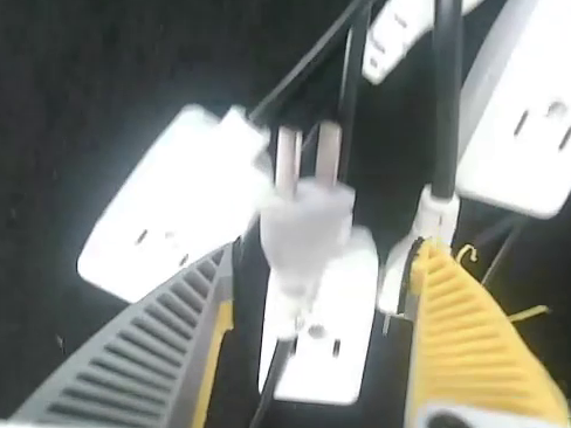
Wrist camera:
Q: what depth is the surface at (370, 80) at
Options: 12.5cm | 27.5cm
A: 12.5cm
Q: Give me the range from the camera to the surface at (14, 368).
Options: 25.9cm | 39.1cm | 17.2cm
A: 17.2cm
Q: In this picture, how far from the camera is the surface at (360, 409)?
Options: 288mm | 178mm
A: 178mm
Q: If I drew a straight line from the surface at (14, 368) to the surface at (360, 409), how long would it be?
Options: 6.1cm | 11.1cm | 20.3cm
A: 11.1cm
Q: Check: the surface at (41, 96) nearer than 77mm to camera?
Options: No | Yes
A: No
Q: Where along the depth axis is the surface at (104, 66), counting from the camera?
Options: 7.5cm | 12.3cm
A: 12.3cm
